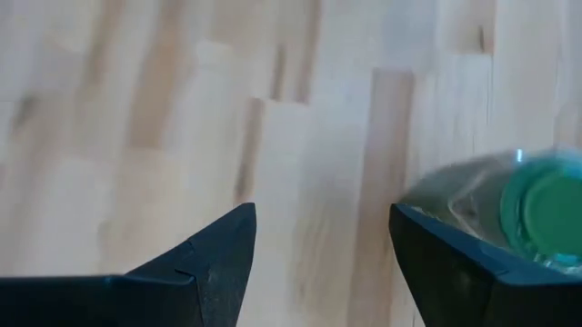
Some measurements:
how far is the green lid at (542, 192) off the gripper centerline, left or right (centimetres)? Looks like 7.2 centimetres right.
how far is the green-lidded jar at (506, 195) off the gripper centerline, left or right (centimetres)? Looks like 6.3 centimetres right.
